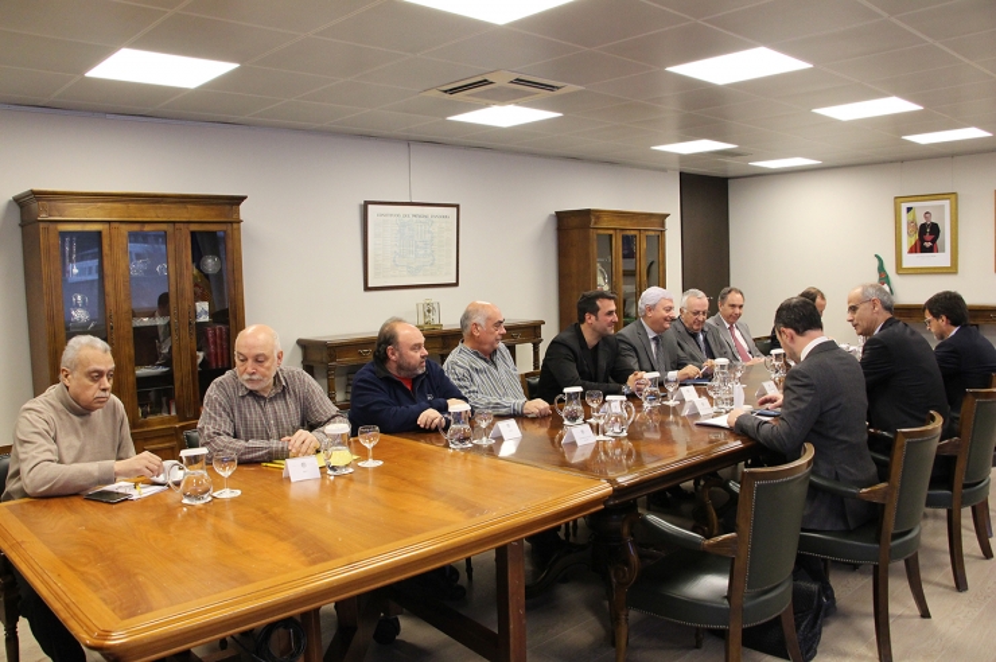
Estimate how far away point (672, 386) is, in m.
3.94
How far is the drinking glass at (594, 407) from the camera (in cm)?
323.8
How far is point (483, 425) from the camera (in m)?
3.02
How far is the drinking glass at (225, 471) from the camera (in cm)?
234.6
